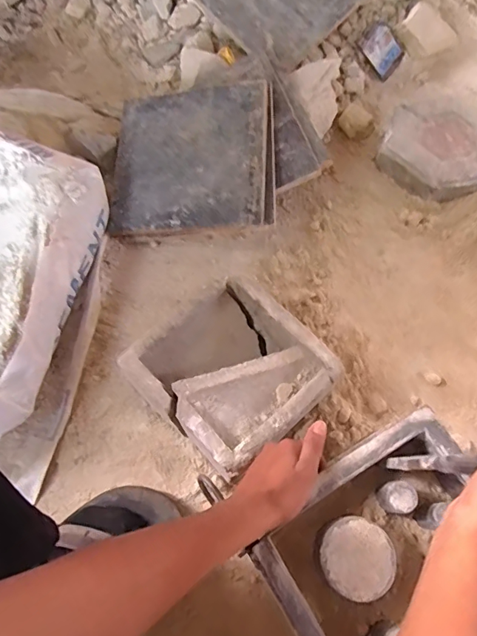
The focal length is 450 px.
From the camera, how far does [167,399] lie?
0.540 meters

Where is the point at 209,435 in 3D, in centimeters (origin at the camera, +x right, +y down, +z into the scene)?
(-3.4, 13.5, 52.3)

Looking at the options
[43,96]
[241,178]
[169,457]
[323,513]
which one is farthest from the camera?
[43,96]

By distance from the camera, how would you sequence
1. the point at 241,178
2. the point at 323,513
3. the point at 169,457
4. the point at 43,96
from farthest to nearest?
the point at 43,96 → the point at 241,178 → the point at 169,457 → the point at 323,513

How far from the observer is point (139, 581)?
0.307 meters

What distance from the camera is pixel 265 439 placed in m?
0.519

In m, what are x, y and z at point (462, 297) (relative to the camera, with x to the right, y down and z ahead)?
(0.344, -0.032, 0.697)

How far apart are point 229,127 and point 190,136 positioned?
2.52 inches

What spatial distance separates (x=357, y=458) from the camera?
0.490 m

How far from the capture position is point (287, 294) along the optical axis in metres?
0.697

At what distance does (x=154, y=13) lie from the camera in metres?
0.890

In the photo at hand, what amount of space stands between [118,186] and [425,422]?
57.3cm

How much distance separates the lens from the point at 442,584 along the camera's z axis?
0.277 m

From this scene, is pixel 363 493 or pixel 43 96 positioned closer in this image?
pixel 363 493

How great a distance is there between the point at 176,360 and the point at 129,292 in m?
0.180

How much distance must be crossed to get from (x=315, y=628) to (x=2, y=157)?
2.385ft

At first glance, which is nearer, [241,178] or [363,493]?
[363,493]

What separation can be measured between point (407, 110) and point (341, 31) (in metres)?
0.220

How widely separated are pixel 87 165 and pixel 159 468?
1.467ft

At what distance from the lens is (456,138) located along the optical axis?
0.743 m

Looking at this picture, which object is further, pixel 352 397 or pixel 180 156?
pixel 180 156

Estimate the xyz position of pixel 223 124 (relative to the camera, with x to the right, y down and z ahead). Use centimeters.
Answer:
(-2.5, -30.8, 72.4)

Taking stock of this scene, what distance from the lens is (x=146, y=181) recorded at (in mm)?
720
